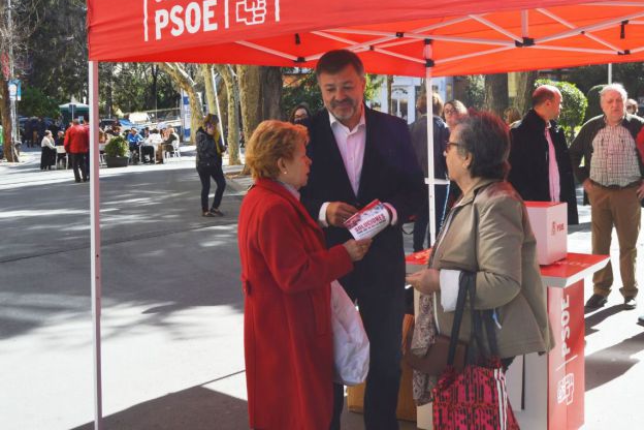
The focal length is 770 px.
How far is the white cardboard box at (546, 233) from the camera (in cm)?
393.8
